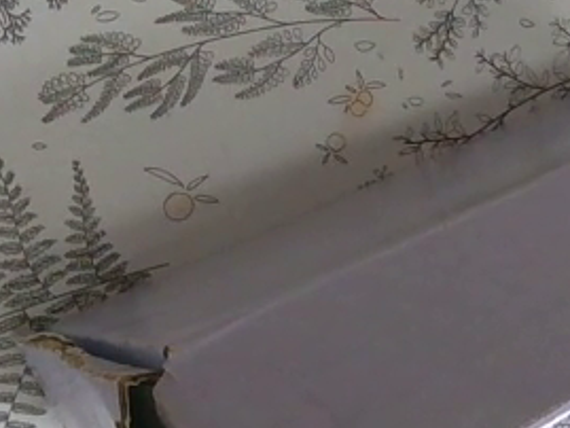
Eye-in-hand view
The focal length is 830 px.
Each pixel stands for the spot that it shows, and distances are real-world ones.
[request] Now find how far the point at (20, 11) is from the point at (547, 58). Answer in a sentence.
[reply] Taking depth into account, the point at (547, 58) and the point at (20, 11) are 17.0 cm apart.
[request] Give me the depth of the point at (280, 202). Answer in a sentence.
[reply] The point at (280, 202) appears at a camera distance of 24.1 cm.
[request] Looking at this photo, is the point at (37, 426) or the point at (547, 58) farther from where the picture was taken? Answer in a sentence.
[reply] Between the point at (37, 426) and the point at (547, 58), the object deeper in the scene is the point at (547, 58).
